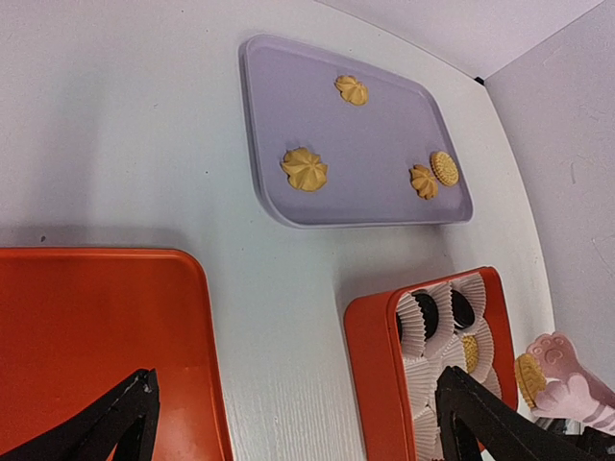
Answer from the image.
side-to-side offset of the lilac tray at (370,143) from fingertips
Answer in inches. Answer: right 3
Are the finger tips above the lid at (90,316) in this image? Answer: nope
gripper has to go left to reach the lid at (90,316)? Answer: yep
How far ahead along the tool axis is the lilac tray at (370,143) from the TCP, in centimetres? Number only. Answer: 29
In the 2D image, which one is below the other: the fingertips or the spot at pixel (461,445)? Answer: the spot at pixel (461,445)
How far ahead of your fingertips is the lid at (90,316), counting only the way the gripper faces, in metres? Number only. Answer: 0.07
